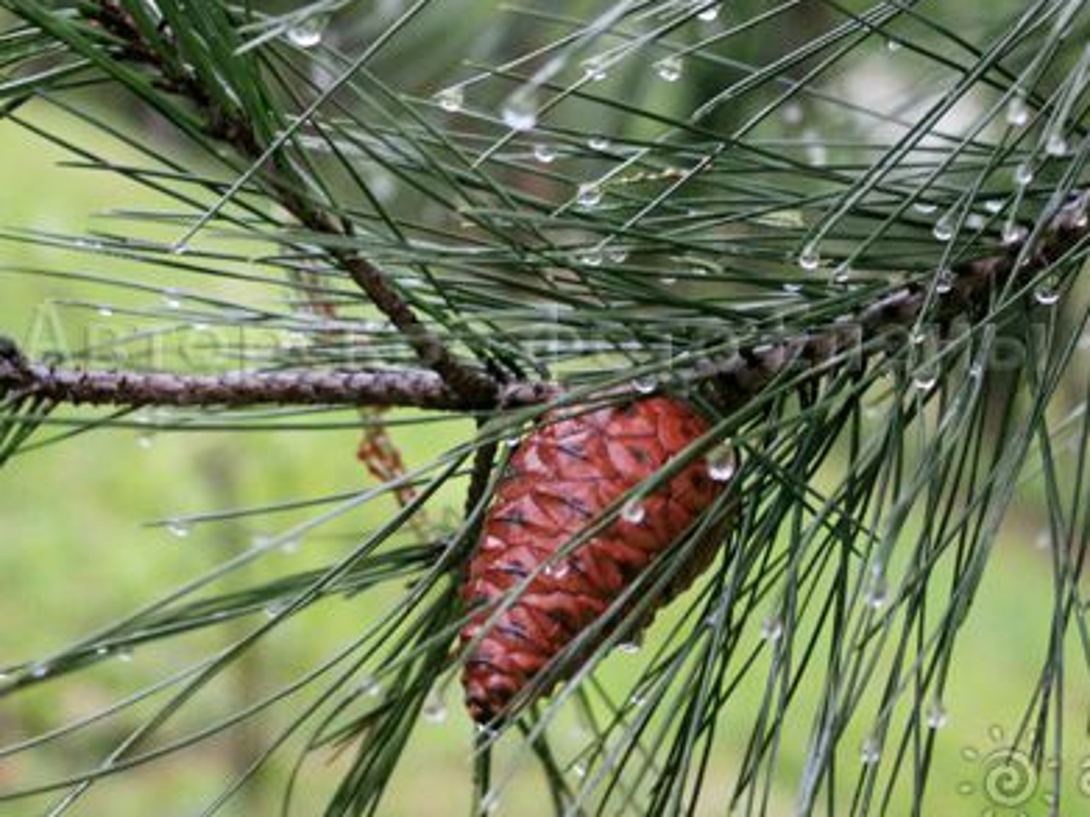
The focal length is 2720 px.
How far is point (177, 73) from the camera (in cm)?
57.3
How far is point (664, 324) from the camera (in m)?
0.593
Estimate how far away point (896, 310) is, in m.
0.593
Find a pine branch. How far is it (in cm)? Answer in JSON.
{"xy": [740, 369], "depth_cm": 59.4}
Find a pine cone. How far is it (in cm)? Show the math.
Location: (561, 511)
Endpoints: (466, 706), (678, 402)
Span in pixels = √((678 - 466)² + (706 - 402)²) = 371 px
Actual span ≈ 7.9 cm
Distance = focal length · actual span / span in pixels = 2720 · 7.9 / 371 = 57.9 cm
